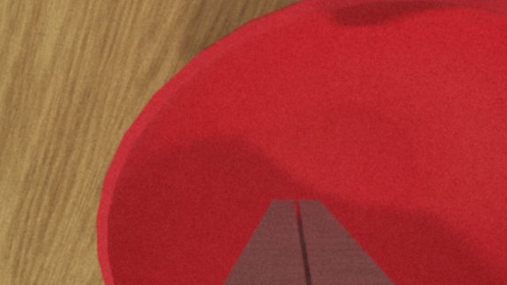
Horizontally, pixel (489, 65) is offset from the gripper to the right.
For the arm to point straight at pixel (489, 65), its up/down shift in the gripper's own frame is 3.2 centimetres up.
Lining the jaws up with pixel (143, 55) requires a translation of 5.1 centimetres left and 3.0 centimetres up.
Relative to my fingers, the bowl at (353, 139) is on my right.
